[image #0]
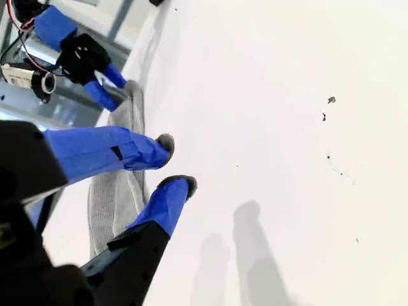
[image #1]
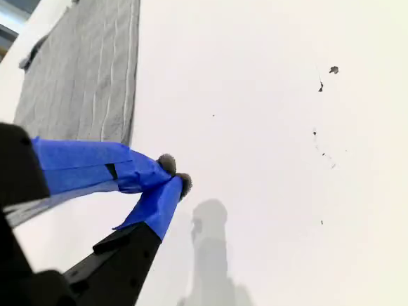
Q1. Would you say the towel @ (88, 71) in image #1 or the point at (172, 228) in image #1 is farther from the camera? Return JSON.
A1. {"value": "towel @ (88, 71) in image #1"}

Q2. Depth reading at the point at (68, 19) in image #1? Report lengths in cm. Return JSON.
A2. {"value_cm": 45.3}

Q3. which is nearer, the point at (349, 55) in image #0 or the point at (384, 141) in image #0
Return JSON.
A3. {"value": "point at (384, 141) in image #0"}

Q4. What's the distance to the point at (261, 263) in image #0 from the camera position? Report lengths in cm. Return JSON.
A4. {"value_cm": 14.0}

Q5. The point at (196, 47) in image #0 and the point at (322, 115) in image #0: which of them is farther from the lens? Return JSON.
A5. {"value": "point at (196, 47) in image #0"}

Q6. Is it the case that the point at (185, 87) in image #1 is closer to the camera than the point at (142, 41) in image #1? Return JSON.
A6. {"value": true}

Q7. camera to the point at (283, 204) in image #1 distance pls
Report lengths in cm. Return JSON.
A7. {"value_cm": 13.2}

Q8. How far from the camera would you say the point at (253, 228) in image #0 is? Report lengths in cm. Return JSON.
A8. {"value_cm": 15.2}

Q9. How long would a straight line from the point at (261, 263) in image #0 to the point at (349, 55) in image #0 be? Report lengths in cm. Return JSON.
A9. {"value_cm": 10.7}

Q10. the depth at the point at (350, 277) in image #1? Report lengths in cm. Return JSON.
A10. {"value_cm": 10.8}

